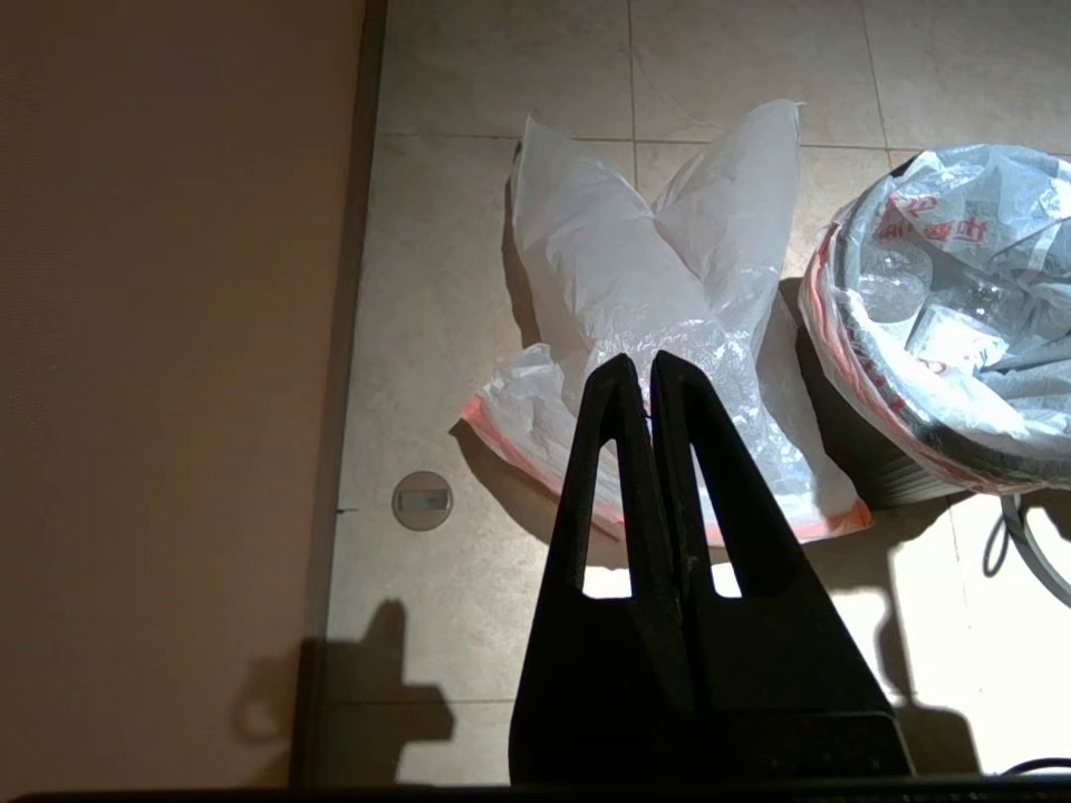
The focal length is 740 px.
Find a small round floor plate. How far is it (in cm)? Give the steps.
Pixel: (423, 503)
Endpoints: (392, 500), (452, 500)
Span in pixels = 452 - 392 = 60 px
Real span: about 6.2 cm
Distance from the camera = focal length * real span / span in pixels = 740 * 6.2 / 60 = 76.5 cm
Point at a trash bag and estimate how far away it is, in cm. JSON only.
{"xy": [997, 305], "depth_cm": 66.2}
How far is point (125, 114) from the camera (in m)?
0.36
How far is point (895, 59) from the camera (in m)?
1.06
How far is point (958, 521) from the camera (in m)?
0.74
